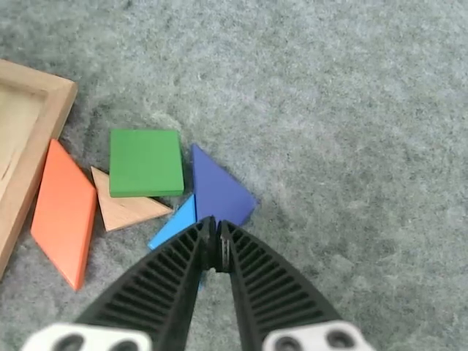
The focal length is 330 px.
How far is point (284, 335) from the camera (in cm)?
7.5
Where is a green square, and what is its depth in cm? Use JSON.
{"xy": [145, 155], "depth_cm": 16.8}
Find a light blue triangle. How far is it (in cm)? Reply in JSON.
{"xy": [184, 217], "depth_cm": 16.8}
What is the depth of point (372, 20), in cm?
23.4
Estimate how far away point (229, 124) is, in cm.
19.3
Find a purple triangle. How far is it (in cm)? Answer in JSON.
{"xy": [221, 197], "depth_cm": 17.4}
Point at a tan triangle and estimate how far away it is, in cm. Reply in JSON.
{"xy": [122, 212], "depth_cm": 16.4}
